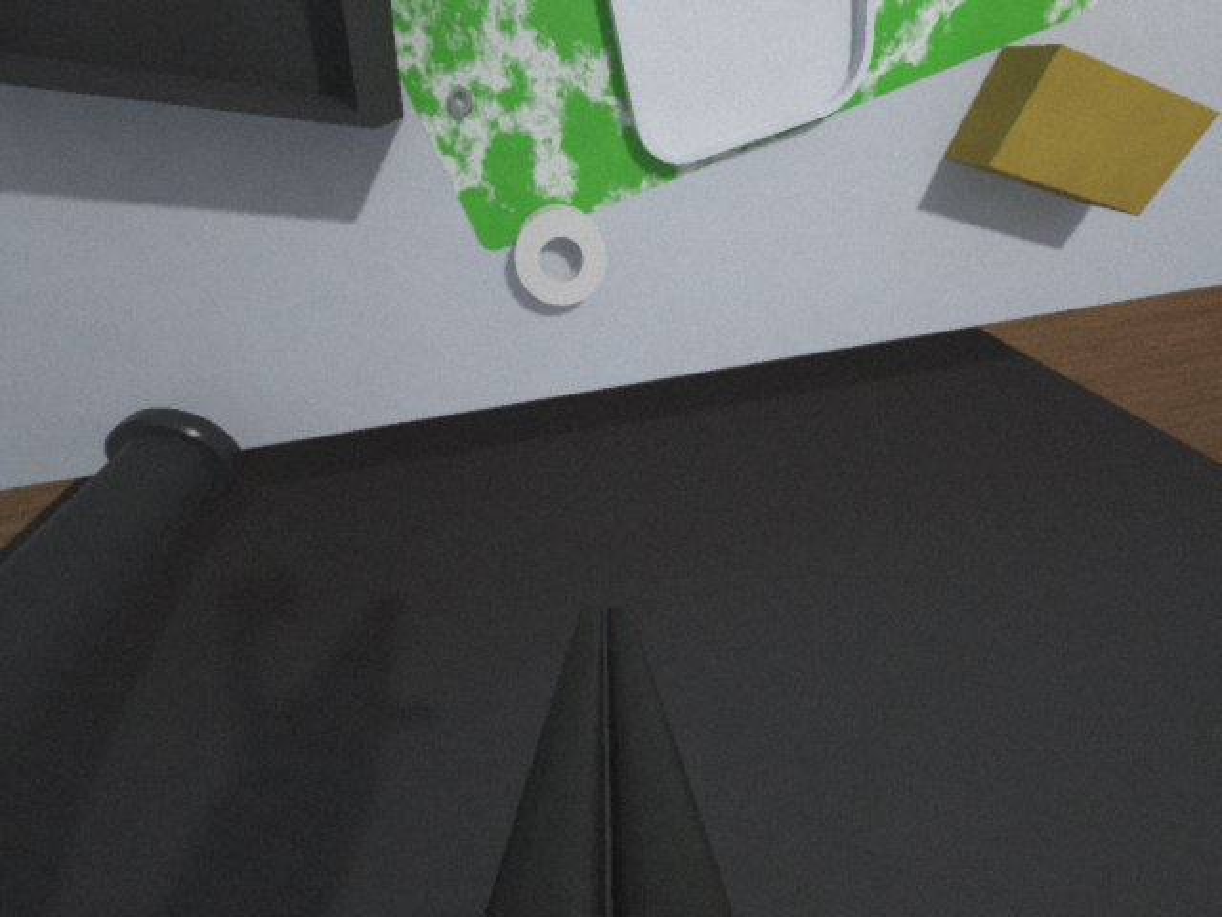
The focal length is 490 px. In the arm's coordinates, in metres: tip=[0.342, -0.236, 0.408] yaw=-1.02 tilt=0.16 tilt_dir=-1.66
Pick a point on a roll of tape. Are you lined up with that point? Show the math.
Roll of tape: pixel (573, 279)
Where the gripper would land: (549, 262)
Error right in the image ≈ 0.017 m
Error up in the image ≈ -0.008 m
Image right, in the arm's axes = (cos(yaw), sin(yaw)) = (cos(-1.02), sin(-1.02)) = (0.523, -0.852)
Image up, in the arm's axes = (-sin(yaw), cos(yaw)) = (0.852, 0.523)
Move = error right · image right + error up · image up = 0.017 · (0.523, -0.852) + (-0.008) · (0.852, 0.523) = (0.002, -0.019) m
Target = tip + move = (0.342, -0.236) + (0.002, -0.019) = (0.344, -0.255) m
Distance to move = √(0.002² + (-0.019)²) = 0.019 m
Lined up (within 0.02 m)? 0.019 < 0.02, so yes
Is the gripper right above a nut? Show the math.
Nut: pixel (453, 102)
Where the gripper would land: (549, 262)
Error right in the image ≈ -0.051 m
Error up in the image ≈ 0.098 m
Image right, in the arm's axes = (cos(yaw), sin(yaw)) = (cos(-1.02), sin(-1.02)) = (0.523, -0.852)
Image up, in the arm's axes = (-sin(yaw), cos(yaw)) = (0.852, 0.523)
Move = error right · image right + error up · image up = -0.051 · (0.523, -0.852) + 0.098 · (0.852, 0.523) = (0.057, 0.095) m
Target = tip + move = (0.342, -0.236) + (0.057, 0.095) = (0.399, -0.141) m
Distance to move = √(0.057² + 0.095²) = 0.111 m
Lined up (within 0.02 m)? 0.111 ≥ 0.02, so no
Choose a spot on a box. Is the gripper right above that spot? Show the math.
Box: pixel (1077, 128)
Where the gripper would land: (549, 262)
Error right in the image ≈ 0.350 m
Error up in the image ≈ 0.084 m
Image right, in the arm's axes = (cos(yaw), sin(yaw)) = (cos(-1.02), sin(-1.02)) = (0.523, -0.852)
Image up, in the arm's axes = (-sin(yaw), cos(yaw)) = (0.852, 0.523)
Move = error right · image right + error up · image up = 0.350 · (0.523, -0.852) + 0.084 · (0.852, 0.523) = (0.255, -0.254) m
Target = tip + move = (0.342, -0.236) + (0.255, -0.254) = (0.597, -0.490) m
Distance to move = √(0.255² + (-0.254)²) = 0.360 m
Lined up (within 0.02 m)? 0.360 ≥ 0.02, so no
